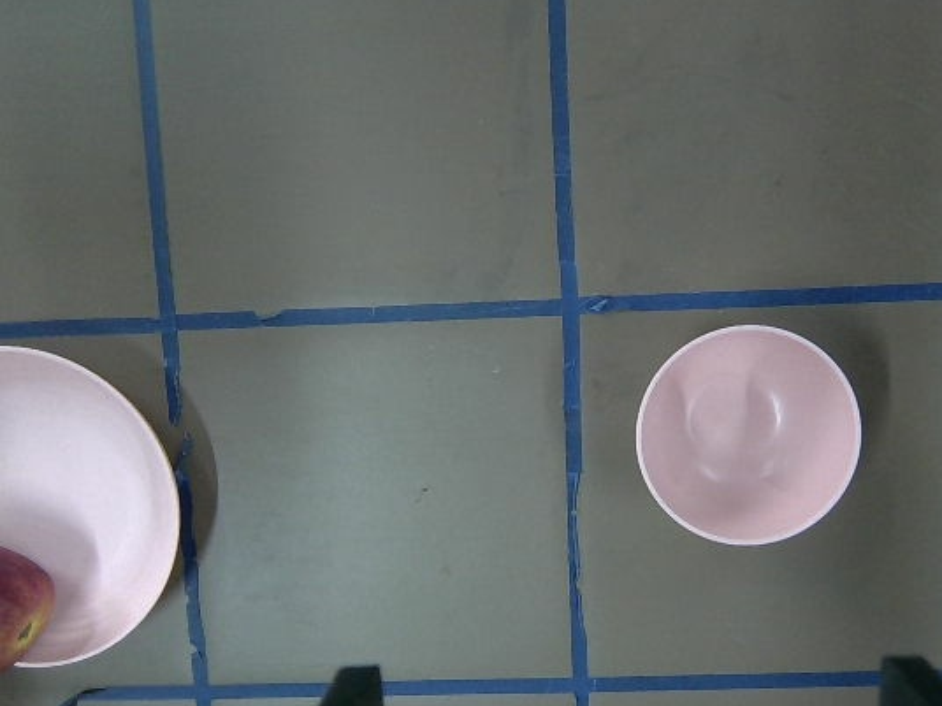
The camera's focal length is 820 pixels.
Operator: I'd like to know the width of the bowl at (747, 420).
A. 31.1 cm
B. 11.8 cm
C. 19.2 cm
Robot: B. 11.8 cm
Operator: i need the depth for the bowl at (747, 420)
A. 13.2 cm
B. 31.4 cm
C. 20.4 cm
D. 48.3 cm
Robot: D. 48.3 cm
